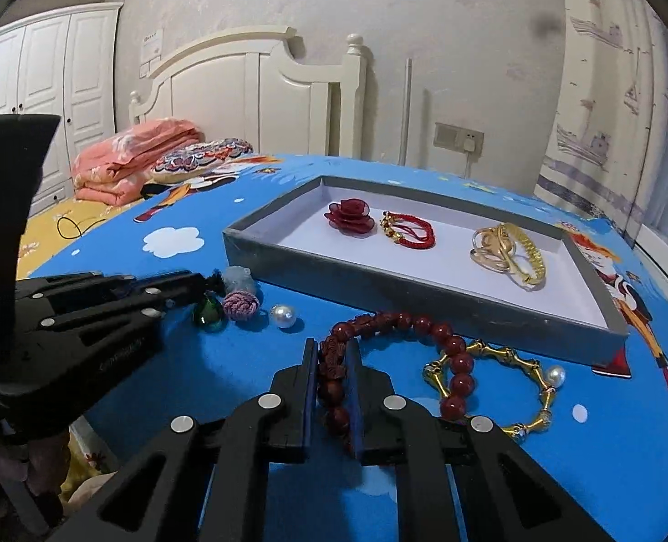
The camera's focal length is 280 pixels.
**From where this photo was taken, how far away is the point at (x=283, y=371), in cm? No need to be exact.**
That's 9 centimetres.

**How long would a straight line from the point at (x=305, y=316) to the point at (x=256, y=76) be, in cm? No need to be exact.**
I'd say 119 centimetres.

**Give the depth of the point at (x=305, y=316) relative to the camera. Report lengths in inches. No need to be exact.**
About 7 inches from the camera.

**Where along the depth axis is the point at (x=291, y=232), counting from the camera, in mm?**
The depth is 255 millimetres.

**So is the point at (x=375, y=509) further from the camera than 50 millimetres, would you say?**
Yes.

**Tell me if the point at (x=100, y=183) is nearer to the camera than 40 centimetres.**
No.

